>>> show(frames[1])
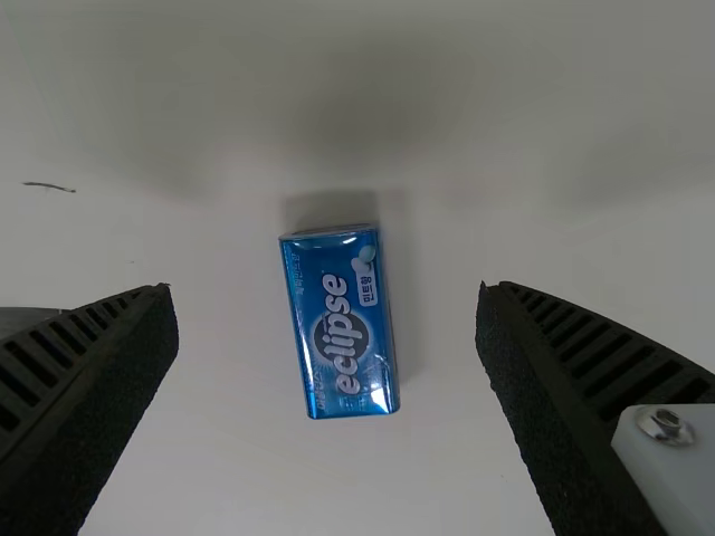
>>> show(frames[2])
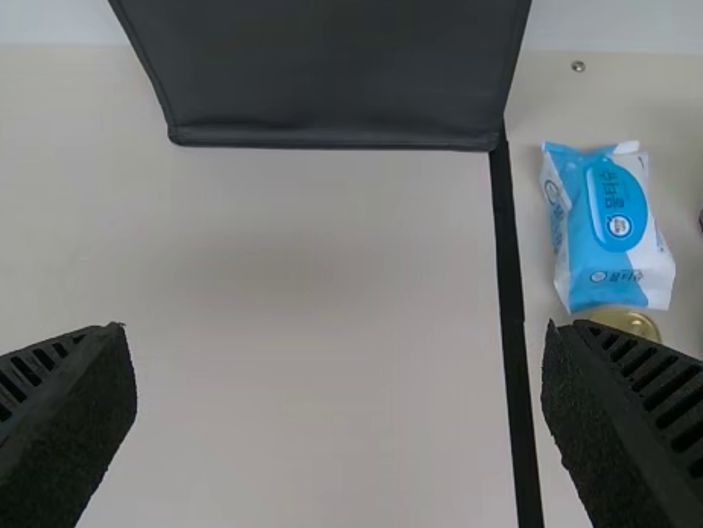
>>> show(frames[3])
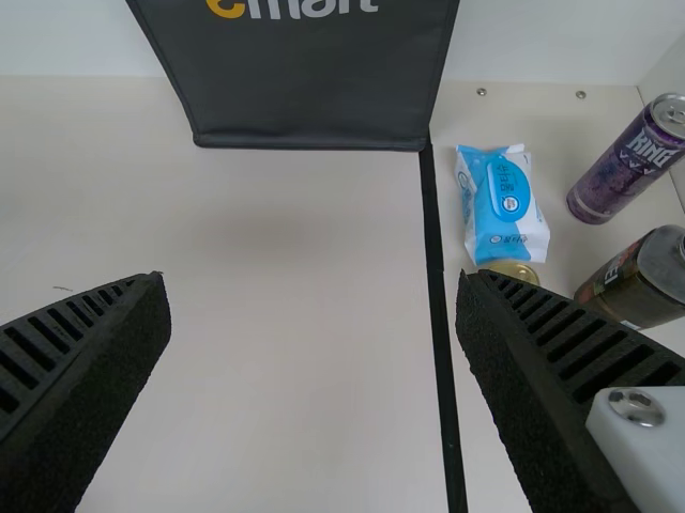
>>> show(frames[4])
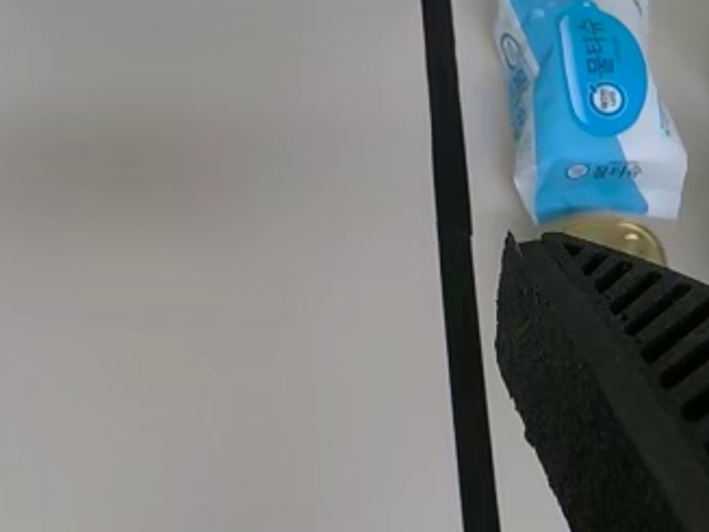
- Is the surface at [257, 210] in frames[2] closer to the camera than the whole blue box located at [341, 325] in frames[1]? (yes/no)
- no
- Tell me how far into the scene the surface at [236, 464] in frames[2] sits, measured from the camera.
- approx. 420 millimetres
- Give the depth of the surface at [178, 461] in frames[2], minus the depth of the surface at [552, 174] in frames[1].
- 246 millimetres
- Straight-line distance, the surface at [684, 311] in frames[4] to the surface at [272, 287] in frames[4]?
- approx. 373 millimetres
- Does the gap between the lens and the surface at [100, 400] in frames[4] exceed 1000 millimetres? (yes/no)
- no
